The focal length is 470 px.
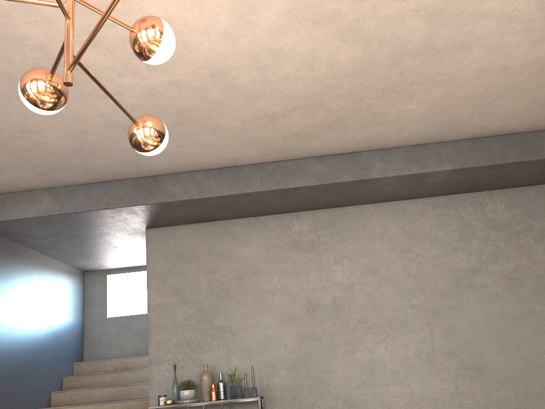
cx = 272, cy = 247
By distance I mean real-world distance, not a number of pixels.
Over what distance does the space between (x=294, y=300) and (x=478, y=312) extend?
6.27 ft

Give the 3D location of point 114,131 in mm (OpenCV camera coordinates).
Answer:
(-1303, -952, 3868)

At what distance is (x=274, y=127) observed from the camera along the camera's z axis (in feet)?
13.2

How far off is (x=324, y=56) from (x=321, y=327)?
2.78 m

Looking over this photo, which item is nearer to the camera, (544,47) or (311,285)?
(544,47)

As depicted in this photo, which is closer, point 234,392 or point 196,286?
point 234,392

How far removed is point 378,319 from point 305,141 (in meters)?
2.00

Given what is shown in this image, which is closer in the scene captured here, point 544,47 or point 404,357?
point 544,47

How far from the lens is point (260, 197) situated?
4.77 meters

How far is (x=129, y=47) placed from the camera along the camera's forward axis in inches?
115

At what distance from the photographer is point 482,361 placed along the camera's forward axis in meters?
4.76

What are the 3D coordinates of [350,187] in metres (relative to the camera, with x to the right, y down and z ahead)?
(0.79, -0.60, 4.74)

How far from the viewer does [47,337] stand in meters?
5.85

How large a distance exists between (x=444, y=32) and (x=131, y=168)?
2.96m

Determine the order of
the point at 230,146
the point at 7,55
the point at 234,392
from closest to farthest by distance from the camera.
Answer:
the point at 7,55 → the point at 230,146 → the point at 234,392

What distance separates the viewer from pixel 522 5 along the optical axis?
9.48 feet

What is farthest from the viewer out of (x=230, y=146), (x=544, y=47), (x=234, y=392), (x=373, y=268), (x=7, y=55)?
(x=373, y=268)

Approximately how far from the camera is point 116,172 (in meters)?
4.59

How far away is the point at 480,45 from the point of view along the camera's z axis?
10.6ft

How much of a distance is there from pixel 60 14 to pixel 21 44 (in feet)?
1.27

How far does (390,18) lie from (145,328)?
17.5ft

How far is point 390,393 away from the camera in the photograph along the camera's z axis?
4748mm

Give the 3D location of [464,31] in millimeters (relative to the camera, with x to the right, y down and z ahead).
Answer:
(1252, -1411, 3066)
